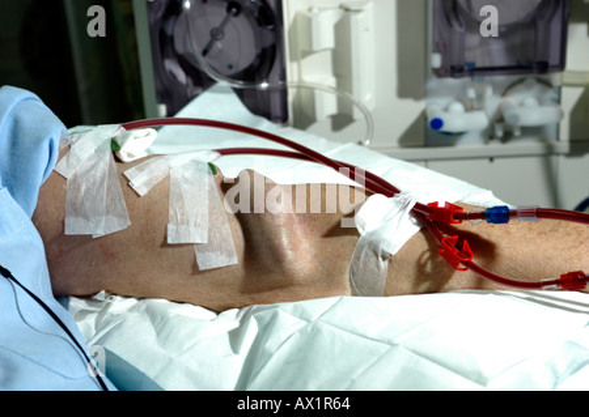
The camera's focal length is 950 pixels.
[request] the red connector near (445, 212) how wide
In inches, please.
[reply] Roughly 0.7 in.
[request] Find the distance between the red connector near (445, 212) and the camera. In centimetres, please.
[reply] Roughly 80.3 cm.
